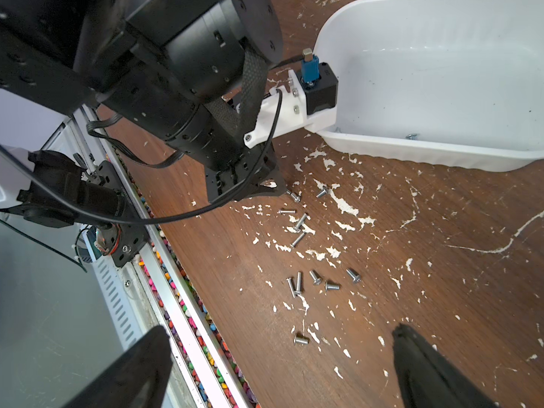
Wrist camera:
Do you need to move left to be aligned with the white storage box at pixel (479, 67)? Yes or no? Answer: No.
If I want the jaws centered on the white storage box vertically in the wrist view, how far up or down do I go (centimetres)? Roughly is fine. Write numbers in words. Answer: Up: nine centimetres.
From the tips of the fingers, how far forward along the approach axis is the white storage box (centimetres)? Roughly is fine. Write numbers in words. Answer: Twenty-five centimetres.
